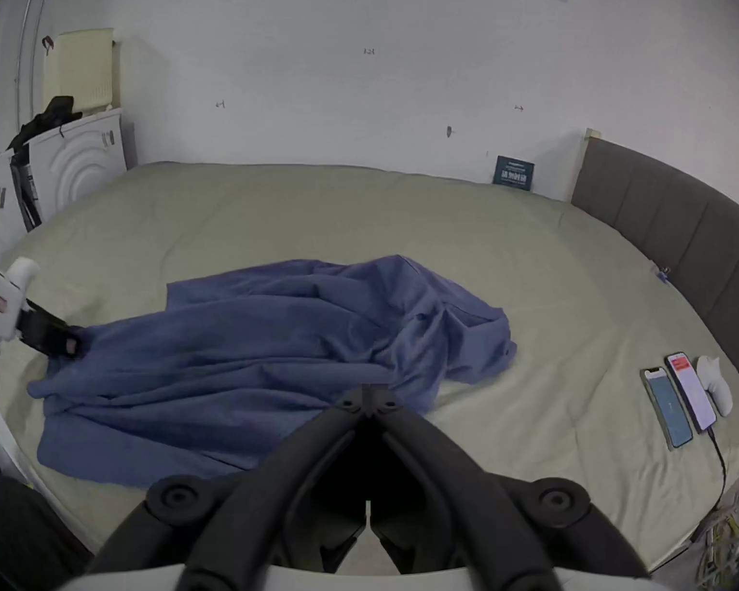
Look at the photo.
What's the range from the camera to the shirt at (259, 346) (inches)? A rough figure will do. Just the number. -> 11
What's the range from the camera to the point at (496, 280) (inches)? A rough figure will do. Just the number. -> 16
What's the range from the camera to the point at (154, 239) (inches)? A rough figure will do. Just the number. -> 17
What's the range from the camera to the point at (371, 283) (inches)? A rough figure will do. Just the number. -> 13
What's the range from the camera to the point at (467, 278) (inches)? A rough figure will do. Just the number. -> 16
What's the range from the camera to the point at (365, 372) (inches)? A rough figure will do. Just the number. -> 10
